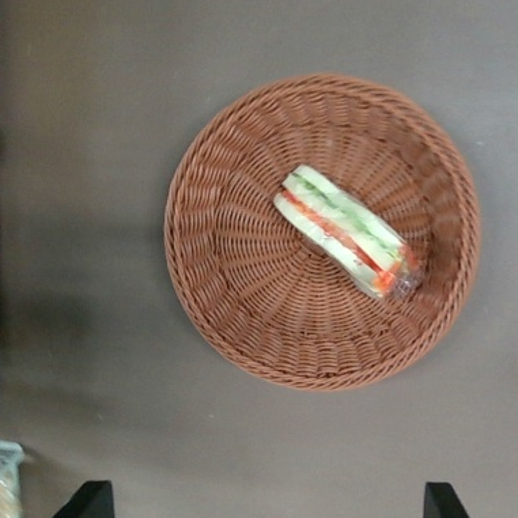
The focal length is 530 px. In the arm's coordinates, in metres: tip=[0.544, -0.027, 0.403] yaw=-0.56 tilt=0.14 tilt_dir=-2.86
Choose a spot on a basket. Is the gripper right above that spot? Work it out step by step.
Basket: pixel (241, 280)
Going straight down, the gripper lands at: (332, 271)
Offset right in the picture ≈ -0.096 m
Offset up in the picture ≈ -0.011 m
Picture right, in the arm's axes = (cos(yaw), sin(yaw)) = (cos(-0.56), sin(-0.56)) = (0.847, -0.531)
Picture up, in the arm's axes = (-sin(yaw), cos(yaw)) = (0.531, 0.847)
Move = offset right * picture right + offset up * picture up = -0.096 * (0.847, -0.531) + (-0.011) * (0.531, 0.847) = (-0.087, 0.042) m
New position = tip + move = (0.544, -0.027) + (-0.087, 0.042) = (0.457, 0.015) m
Length of the move = sqrt((-0.087)^2 + 0.042^2) = 0.097 m
Lined up (within 0.02 m)? 0.097 >= 0.02, so no
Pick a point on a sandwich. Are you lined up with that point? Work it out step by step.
Sandwich: pixel (347, 250)
Going straight down, the gripper lands at: (332, 271)
Offset right in the picture ≈ 0.016 m
Offset up in the picture ≈ 0.034 m
Picture right, in the arm's axes = (cos(yaw), sin(yaw)) = (cos(-0.56), sin(-0.56)) = (0.847, -0.531)
Picture up, in the arm's axes = (-sin(yaw), cos(yaw)) = (0.531, 0.847)
Move = offset right * picture right + offset up * picture up = 0.016 * (0.847, -0.531) + 0.034 * (0.531, 0.847) = (0.032, 0.020) m
New position = tip + move = (0.544, -0.027) + (0.032, 0.020) = (0.576, -0.007) m
Length of the move = sqrt(0.032^2 + 0.020^2) = 0.038 m
Lined up (within 0.02 m)? 0.038 >= 0.02, so no
